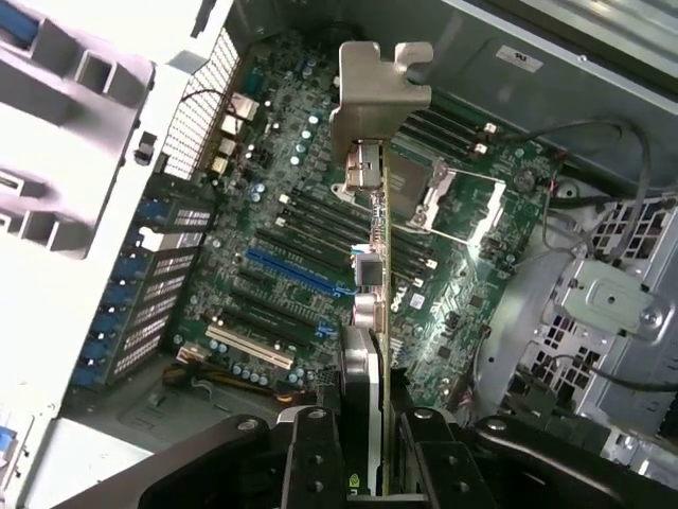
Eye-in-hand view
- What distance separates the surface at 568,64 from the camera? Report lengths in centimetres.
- About 24.6 centimetres.
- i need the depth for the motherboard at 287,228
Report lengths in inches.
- About 15.4 inches.
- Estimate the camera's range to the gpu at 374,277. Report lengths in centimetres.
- About 14.2 centimetres.
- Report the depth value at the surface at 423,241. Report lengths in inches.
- About 15.6 inches.
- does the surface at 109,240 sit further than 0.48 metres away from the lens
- No.
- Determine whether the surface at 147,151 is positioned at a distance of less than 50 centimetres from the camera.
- Yes.
